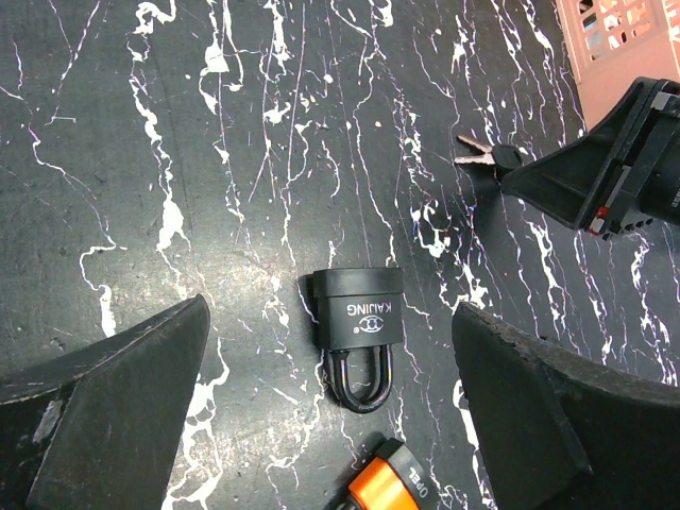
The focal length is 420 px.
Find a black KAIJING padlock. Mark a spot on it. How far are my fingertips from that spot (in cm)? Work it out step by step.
Where the fingertips would meet: at (327, 310), depth ≈ 14.9 cm
Black KAIJING padlock: at (357, 300), depth ≈ 24.6 cm
Forward = object depth - fingertip depth = 24.6 - 14.9 = 9.7 cm
Right of the fingertips ≈ 1.7 cm
Down from the fingertips ≈ 0.6 cm
Total distance = √(forward² + right² + down²) = √(9.7² + 1.7² + 0.6²) = 9.9 cm
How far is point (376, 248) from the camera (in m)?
0.29
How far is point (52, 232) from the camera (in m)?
0.20
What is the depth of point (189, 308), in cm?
13.2
